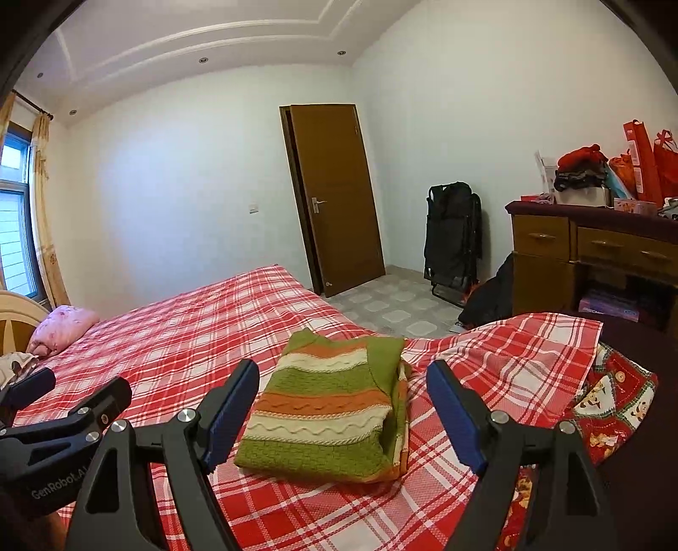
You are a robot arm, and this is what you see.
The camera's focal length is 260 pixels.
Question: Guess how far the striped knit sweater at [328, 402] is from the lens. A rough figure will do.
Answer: 33 cm

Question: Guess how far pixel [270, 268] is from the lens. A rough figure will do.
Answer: 152 cm

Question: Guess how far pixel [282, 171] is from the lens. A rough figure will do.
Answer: 241 cm

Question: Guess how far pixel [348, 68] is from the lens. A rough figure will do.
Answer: 237 cm

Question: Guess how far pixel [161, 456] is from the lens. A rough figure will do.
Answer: 6 cm

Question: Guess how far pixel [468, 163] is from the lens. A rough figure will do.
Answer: 162 cm

